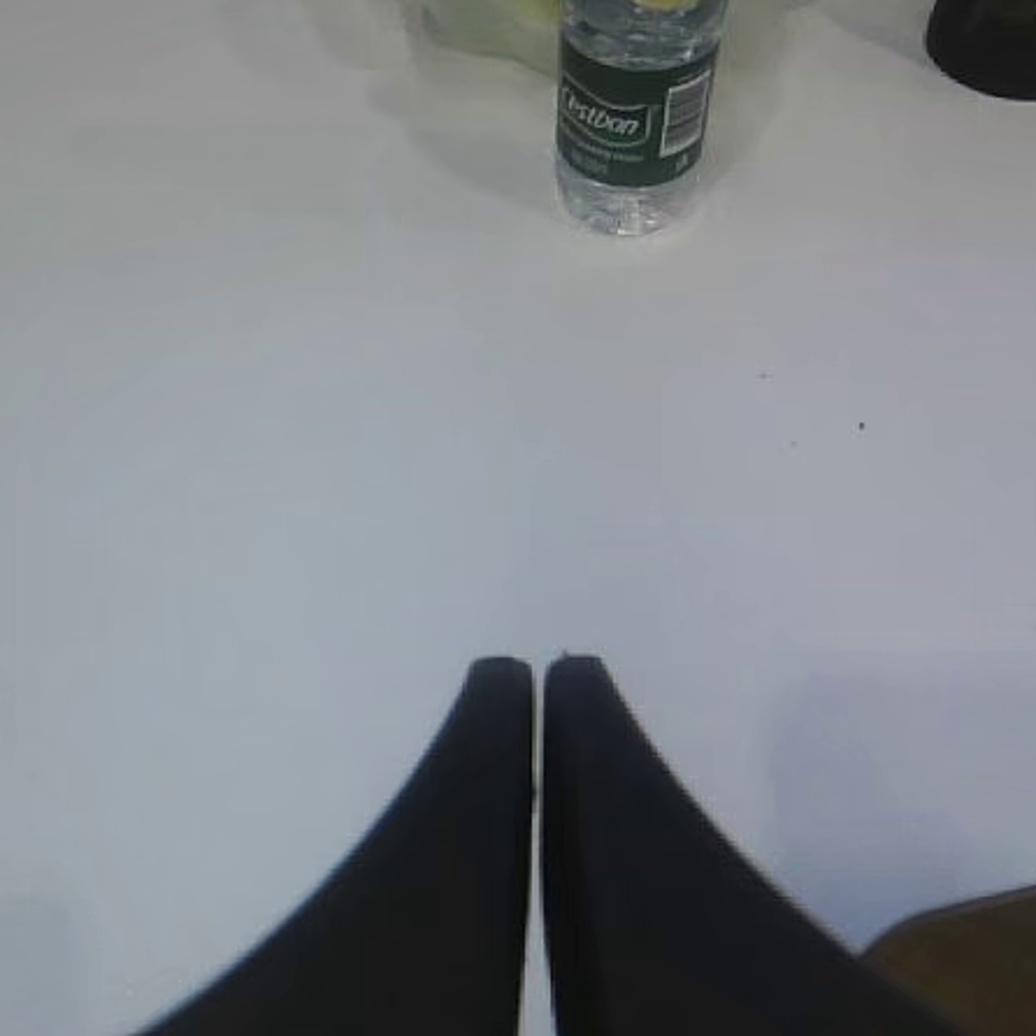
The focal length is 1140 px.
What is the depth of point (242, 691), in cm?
35.7
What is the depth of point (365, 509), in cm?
39.7
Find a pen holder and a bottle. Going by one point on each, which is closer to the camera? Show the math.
Pen holder: at (1034, 5), depth ≈ 49.5 cm
Bottle: at (637, 96), depth ≈ 41.9 cm
Compare the depths: 41.9 < 49.5
Answer: bottle
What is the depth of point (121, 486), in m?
0.40
